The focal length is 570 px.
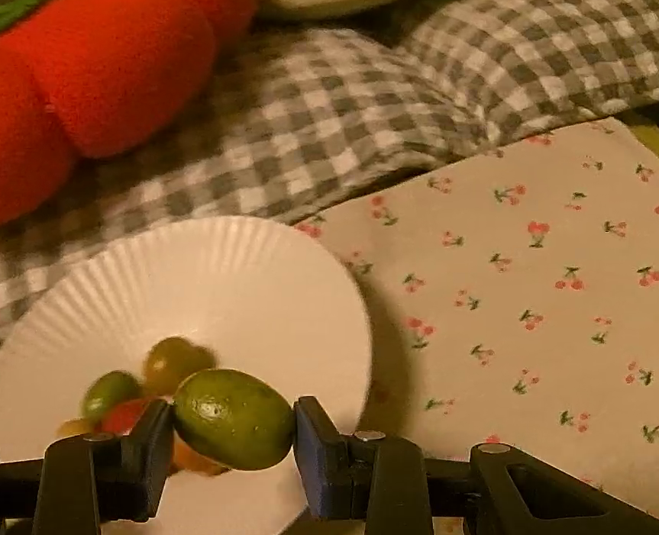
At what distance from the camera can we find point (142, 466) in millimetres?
95

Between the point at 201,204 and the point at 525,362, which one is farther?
the point at 201,204

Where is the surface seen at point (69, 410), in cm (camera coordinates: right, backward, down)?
(-13.7, -27.6, 7.7)

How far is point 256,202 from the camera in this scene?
13.43 inches

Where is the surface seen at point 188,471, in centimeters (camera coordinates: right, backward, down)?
(-6.3, -24.6, 9.4)

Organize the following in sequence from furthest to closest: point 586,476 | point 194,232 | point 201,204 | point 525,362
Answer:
point 201,204, point 194,232, point 525,362, point 586,476

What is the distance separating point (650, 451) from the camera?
205mm

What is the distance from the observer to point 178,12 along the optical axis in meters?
0.33

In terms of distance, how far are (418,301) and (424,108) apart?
0.461 ft

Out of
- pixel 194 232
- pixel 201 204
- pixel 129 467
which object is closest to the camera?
pixel 129 467

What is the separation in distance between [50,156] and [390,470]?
306mm

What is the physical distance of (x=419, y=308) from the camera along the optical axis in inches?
11.47

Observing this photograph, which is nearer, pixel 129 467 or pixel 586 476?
pixel 129 467

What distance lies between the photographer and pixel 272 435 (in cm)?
12.5

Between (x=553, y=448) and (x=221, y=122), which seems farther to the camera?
(x=221, y=122)

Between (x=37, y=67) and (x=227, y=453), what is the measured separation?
292 millimetres

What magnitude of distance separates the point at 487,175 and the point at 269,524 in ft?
0.73

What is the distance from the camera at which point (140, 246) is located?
32.2 centimetres

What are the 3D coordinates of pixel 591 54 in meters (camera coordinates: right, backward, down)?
(0.189, -0.352, -0.147)

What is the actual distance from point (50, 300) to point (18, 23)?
0.21m

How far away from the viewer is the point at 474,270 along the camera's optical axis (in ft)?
0.98

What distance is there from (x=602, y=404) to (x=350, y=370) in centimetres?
11.5

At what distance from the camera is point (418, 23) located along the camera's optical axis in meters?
0.47
